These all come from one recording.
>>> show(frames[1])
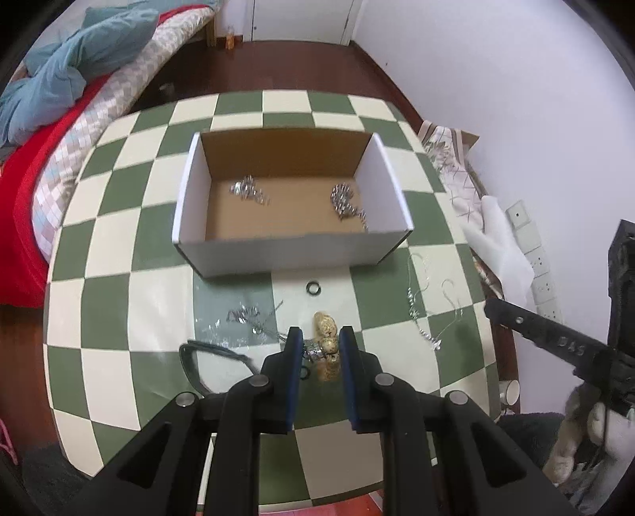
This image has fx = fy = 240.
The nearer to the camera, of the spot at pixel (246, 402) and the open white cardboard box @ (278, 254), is the spot at pixel (246, 402).
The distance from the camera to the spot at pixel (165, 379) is 17.0 cm.
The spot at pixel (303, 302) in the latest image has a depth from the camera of 22.0 cm.
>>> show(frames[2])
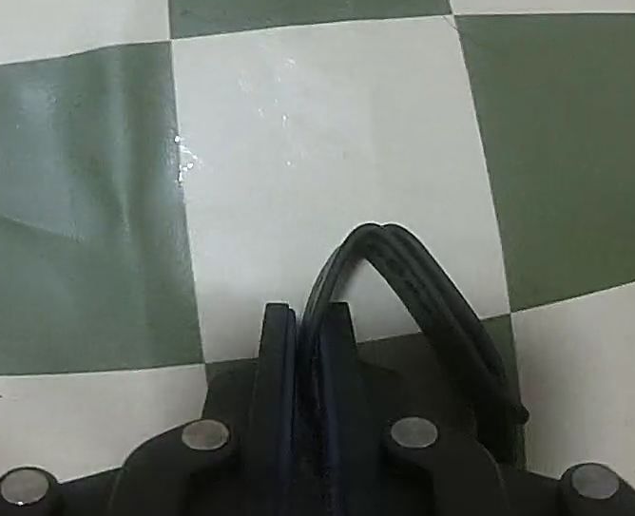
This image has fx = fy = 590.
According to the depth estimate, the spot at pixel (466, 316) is 13.5 cm from the camera.
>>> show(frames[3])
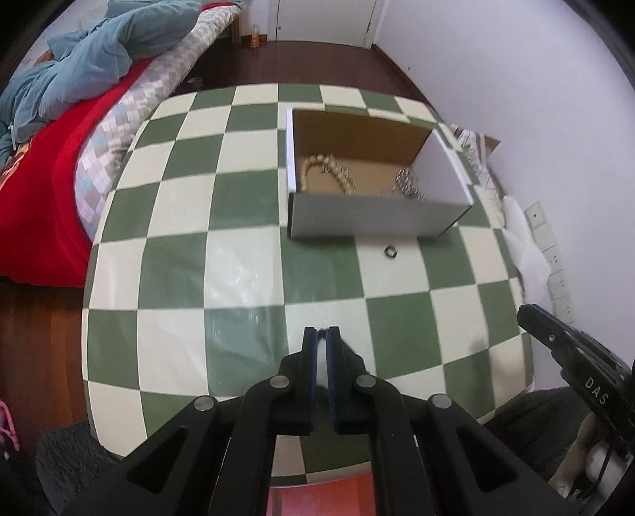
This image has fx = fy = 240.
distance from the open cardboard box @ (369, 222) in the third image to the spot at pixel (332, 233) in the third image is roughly 3.8 cm
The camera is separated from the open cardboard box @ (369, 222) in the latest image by 22.6 cm.
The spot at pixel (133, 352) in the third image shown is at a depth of 17.4 cm.
